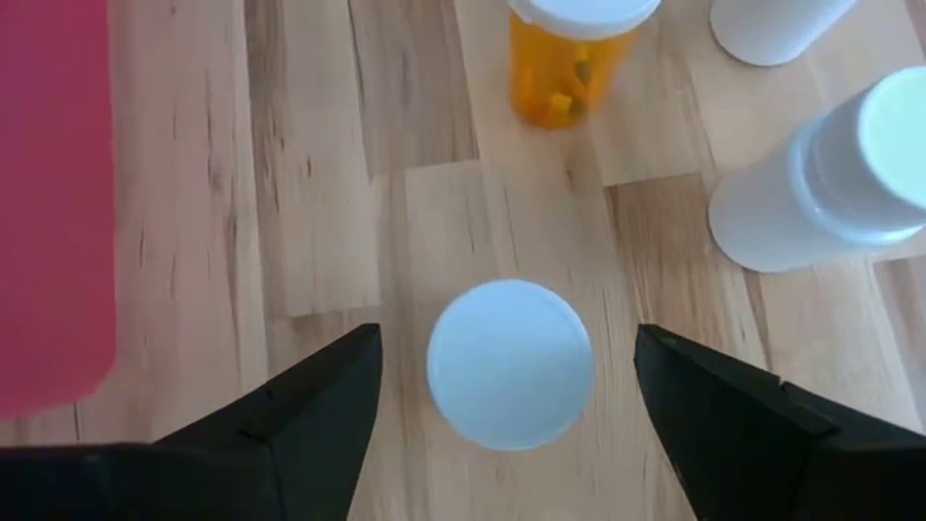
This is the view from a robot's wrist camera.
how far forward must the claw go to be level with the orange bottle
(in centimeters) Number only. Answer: 4.0
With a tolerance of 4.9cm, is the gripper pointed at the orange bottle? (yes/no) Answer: no
